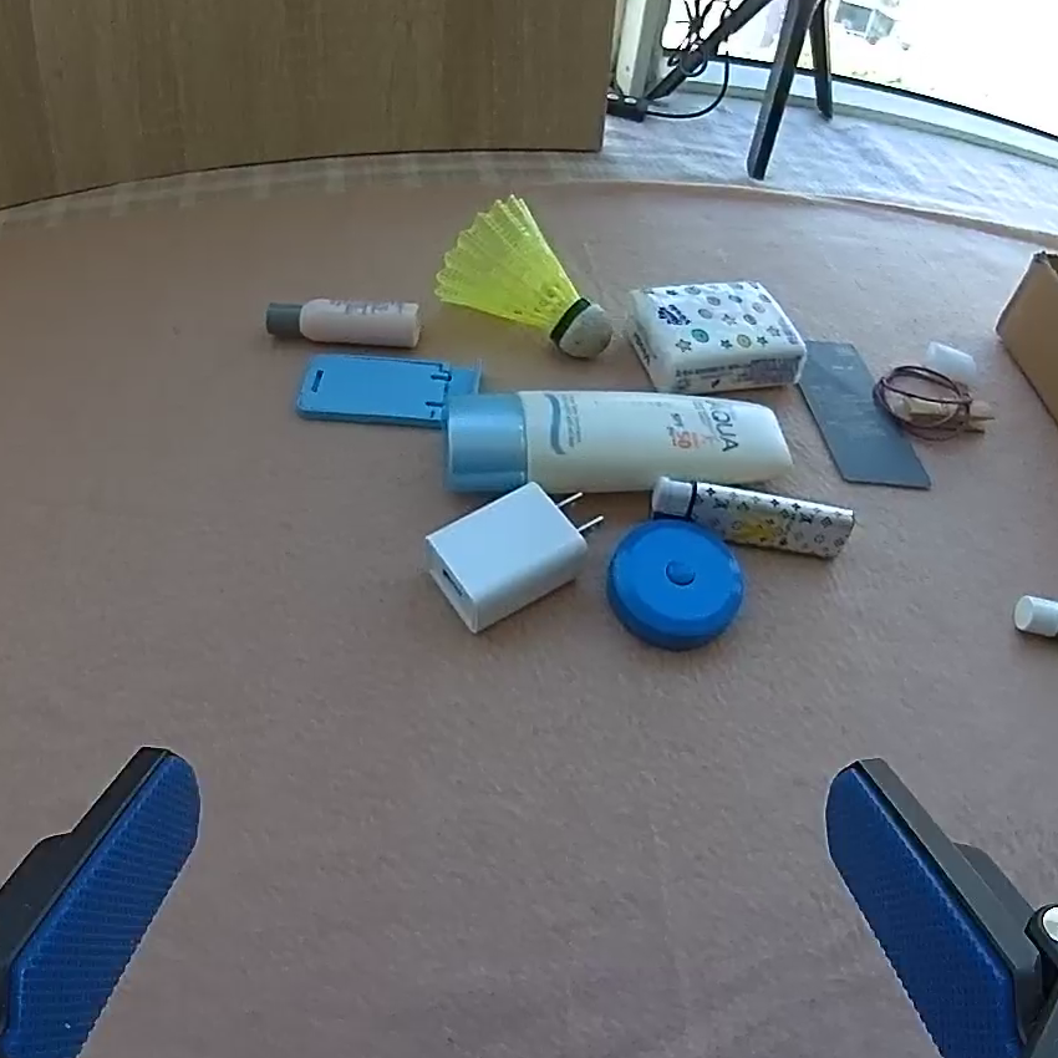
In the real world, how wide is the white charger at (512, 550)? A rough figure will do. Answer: 0.05 metres.
